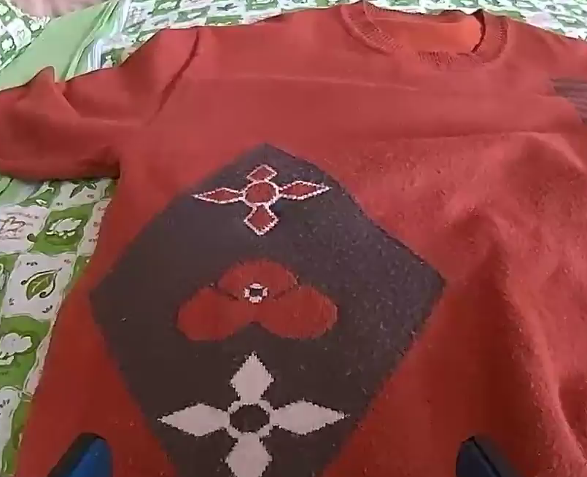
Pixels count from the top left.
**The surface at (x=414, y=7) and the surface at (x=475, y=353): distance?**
43.6 centimetres.

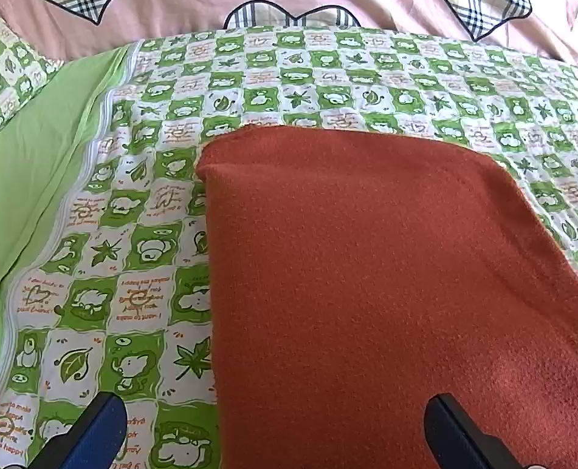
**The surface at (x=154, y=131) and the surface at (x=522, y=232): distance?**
33.8 centimetres.

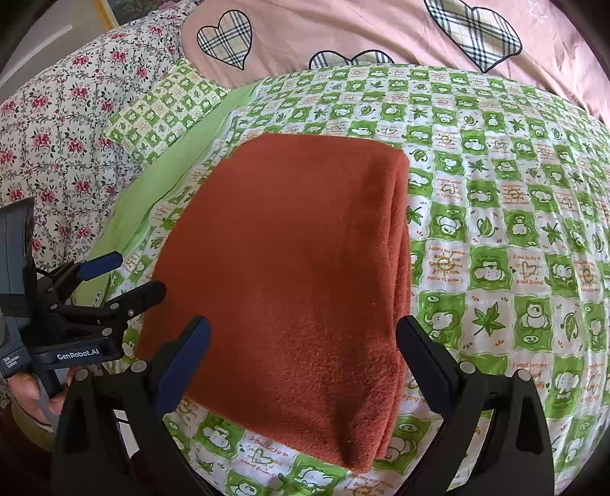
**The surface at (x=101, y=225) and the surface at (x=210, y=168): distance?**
32.0 centimetres.

